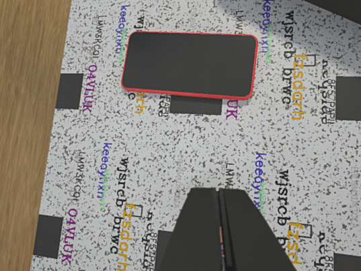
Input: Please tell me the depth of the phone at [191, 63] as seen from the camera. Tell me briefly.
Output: About 31.1 cm.
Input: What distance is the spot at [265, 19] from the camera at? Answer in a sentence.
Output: The spot at [265, 19] sits about 30.8 cm away.
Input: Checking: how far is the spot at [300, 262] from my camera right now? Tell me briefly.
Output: About 26.6 cm from the camera.
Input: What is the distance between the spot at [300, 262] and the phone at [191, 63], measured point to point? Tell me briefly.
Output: About 22.4 cm.
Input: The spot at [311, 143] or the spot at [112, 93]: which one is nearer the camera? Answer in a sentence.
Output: The spot at [311, 143] is closest.
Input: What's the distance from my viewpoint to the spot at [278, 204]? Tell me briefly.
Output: 27.8 cm or so.
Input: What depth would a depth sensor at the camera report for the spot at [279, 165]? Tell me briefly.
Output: 28.3 cm, roughly.
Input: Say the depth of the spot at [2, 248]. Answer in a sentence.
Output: The spot at [2, 248] sits about 67.8 cm away.
